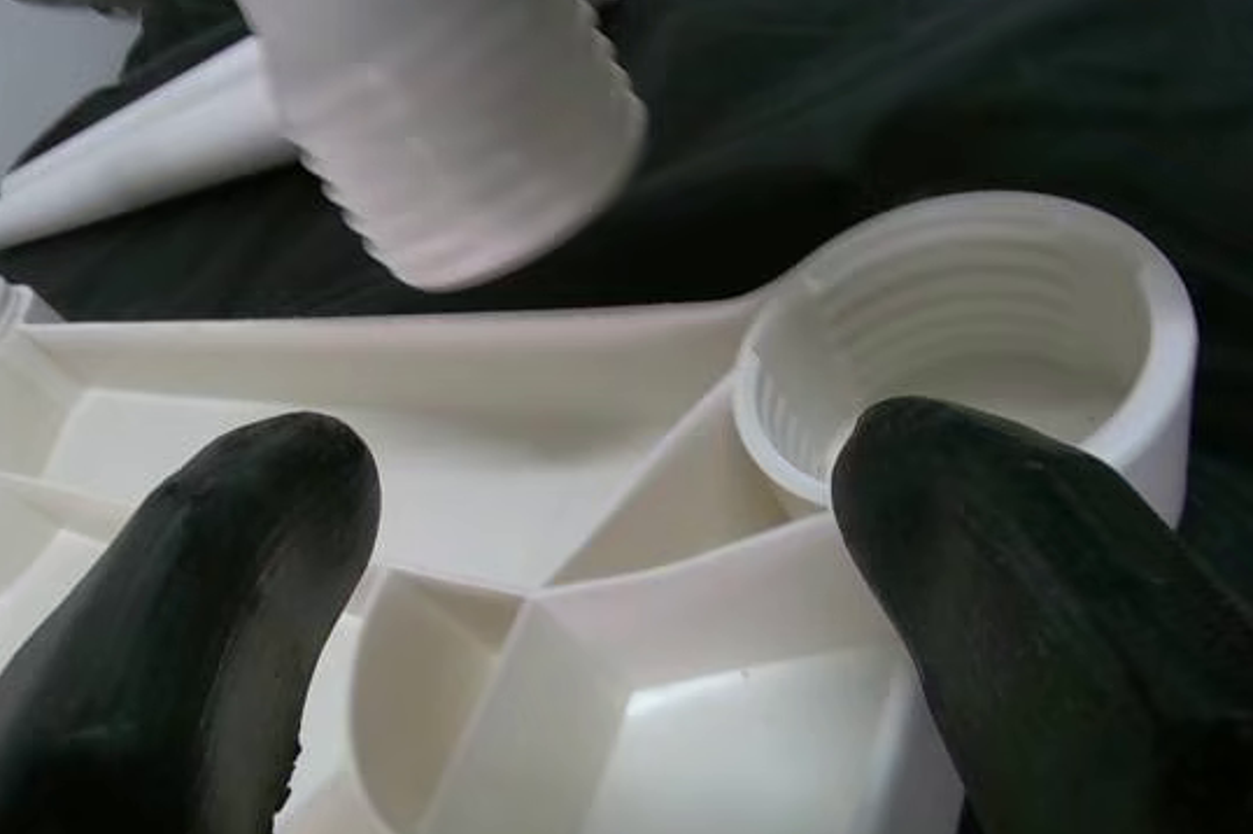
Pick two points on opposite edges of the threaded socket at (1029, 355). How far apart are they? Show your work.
Real size ~ 5.2 cm
Endpoints: (747, 342), (1196, 363)
Apparent size = sqrt((1196 - 747)**2 + (363 - 342)**2) = 449 px
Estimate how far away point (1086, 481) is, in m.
0.069
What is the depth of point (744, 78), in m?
0.224
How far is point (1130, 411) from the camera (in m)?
0.096
